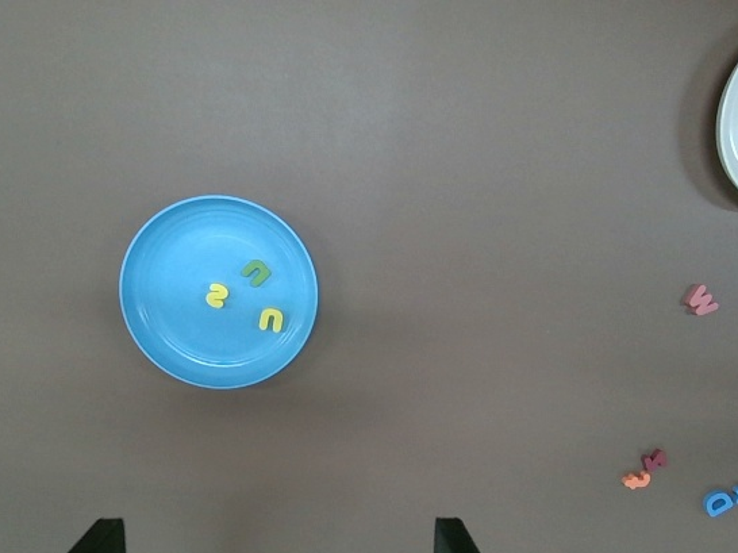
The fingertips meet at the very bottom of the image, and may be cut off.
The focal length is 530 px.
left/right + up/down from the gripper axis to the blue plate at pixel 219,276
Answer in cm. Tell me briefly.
It's 9 cm left and 8 cm up.
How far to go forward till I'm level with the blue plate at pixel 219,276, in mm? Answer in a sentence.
The approach-axis offset between the TCP and the blue plate at pixel 219,276 is 388 mm.
